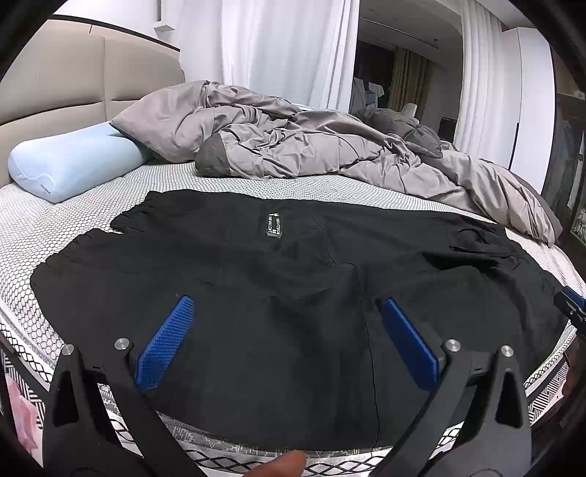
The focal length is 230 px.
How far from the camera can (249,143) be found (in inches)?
27.00

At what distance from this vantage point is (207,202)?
0.39m

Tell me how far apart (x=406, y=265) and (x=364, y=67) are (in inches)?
185.73

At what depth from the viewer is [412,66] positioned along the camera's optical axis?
3.21 metres

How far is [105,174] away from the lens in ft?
1.61

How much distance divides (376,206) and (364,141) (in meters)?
0.37

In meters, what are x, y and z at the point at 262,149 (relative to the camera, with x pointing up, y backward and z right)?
(0.273, -0.696, -0.074)

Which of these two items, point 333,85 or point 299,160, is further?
point 333,85

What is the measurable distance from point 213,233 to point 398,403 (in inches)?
11.91

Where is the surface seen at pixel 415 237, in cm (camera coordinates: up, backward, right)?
(-0.7, -37.1, 24.1)

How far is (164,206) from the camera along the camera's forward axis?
36.1 centimetres

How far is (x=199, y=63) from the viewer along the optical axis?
156.2 cm

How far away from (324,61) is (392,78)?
3.27 metres

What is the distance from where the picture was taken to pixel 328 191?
614 millimetres

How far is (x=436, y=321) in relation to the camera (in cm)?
20.8

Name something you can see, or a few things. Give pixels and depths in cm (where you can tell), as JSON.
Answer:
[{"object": "beige headboard", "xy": [73, 84]}, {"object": "mattress", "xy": [92, 220], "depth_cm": 33.1}]

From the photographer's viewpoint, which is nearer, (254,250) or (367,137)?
(254,250)

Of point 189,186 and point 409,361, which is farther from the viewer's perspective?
point 189,186
